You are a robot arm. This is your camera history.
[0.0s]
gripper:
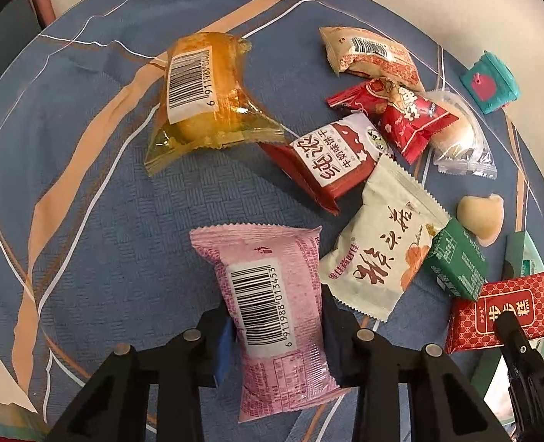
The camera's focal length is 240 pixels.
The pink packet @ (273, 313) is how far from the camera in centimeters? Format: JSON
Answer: {"result_cm": 8.8}
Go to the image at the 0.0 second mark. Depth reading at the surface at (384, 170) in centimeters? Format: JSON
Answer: {"result_cm": 12.5}
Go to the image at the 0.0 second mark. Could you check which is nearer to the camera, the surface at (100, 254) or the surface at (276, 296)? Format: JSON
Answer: {"result": "surface at (276, 296)"}
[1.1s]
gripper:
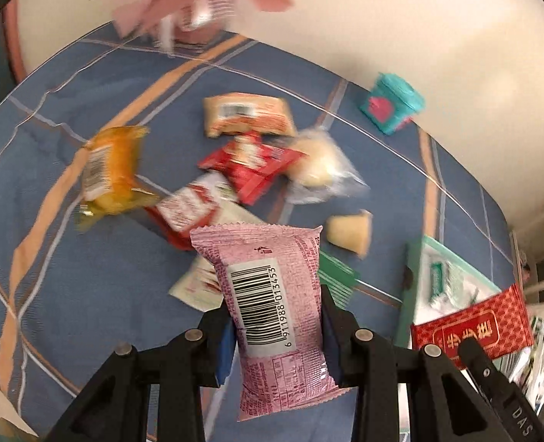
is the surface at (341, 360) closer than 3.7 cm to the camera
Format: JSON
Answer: {"result": false}
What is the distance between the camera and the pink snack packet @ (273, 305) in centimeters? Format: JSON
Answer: {"result_cm": 8.9}
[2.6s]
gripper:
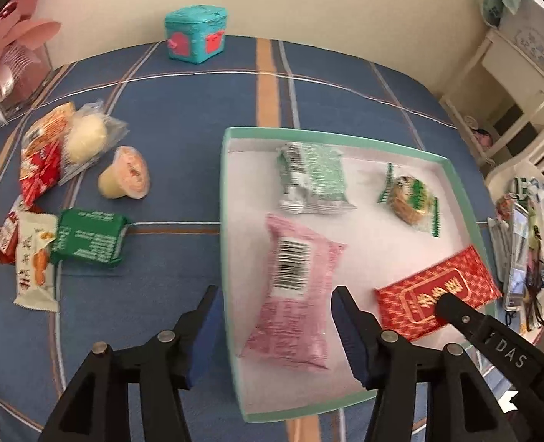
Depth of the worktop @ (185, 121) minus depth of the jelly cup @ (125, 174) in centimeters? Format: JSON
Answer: {"result_cm": 6.6}
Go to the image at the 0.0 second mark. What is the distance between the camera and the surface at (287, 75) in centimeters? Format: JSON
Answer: {"result_cm": 16.0}
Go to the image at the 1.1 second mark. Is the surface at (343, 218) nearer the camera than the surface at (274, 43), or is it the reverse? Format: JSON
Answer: {"result": "surface at (343, 218)"}
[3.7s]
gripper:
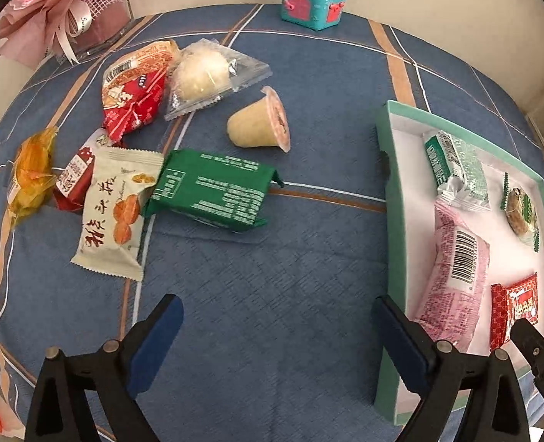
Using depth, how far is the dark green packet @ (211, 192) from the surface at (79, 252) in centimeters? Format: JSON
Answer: {"result_cm": 11.2}
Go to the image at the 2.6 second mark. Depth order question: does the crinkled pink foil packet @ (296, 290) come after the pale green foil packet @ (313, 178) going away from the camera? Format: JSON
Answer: {"result": false}
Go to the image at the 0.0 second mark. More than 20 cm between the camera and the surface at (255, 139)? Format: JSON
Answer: {"result": false}
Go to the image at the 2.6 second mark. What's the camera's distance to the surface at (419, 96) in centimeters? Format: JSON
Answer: {"result_cm": 38.0}
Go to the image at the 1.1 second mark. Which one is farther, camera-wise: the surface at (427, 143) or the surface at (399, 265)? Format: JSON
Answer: {"result": "surface at (427, 143)"}
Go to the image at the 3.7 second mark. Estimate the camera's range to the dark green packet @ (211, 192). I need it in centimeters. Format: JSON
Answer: {"result_cm": 12.7}
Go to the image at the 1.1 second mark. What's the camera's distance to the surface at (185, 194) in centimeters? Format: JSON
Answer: {"result_cm": 18.8}
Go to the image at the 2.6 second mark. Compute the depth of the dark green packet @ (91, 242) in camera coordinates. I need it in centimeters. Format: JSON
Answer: {"result_cm": 13.7}
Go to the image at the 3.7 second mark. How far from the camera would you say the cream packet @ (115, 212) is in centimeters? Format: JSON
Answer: {"result_cm": 12.3}
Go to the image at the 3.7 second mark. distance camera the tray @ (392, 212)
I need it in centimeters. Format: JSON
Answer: {"result_cm": 13.9}
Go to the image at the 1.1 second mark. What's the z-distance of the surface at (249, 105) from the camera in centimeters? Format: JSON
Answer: {"result_cm": 23.3}
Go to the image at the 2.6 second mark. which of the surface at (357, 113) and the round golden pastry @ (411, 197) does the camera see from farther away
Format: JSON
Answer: {"result": "surface at (357, 113)"}
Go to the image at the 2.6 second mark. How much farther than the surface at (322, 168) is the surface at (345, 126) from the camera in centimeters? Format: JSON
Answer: {"result_cm": 7.1}
